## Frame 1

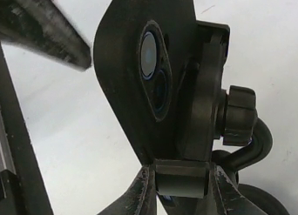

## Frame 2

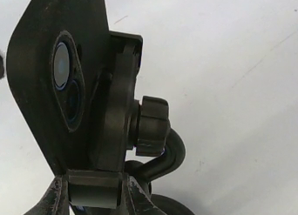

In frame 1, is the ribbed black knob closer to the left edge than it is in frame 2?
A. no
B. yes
A.
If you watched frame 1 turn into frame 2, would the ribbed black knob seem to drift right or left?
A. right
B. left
B.
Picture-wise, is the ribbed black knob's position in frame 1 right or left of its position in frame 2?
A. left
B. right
B.
